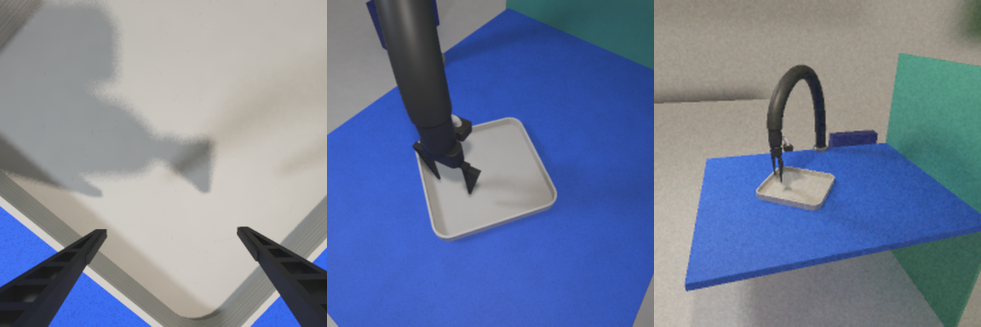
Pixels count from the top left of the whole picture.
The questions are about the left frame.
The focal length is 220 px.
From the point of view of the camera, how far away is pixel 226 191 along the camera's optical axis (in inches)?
6.84

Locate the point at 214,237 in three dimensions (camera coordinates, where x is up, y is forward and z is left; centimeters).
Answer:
(-5.9, 17.7, -4.1)

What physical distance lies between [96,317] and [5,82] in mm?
192

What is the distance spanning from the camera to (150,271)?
0.18m

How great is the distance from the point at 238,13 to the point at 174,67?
0.06 m

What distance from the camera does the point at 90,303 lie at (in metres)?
0.18

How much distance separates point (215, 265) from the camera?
180 mm

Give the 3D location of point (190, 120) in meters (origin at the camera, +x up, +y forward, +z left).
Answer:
(0.032, 0.168, -0.020)

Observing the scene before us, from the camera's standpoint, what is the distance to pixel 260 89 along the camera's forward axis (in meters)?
0.17

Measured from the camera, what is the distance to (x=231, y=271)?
0.592 feet

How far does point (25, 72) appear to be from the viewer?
0.16 meters

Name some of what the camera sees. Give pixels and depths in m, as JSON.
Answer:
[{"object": "tray", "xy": [178, 135], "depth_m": 0.169}]

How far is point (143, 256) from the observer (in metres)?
0.18

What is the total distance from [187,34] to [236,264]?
0.594 feet

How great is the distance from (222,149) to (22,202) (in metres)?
0.15
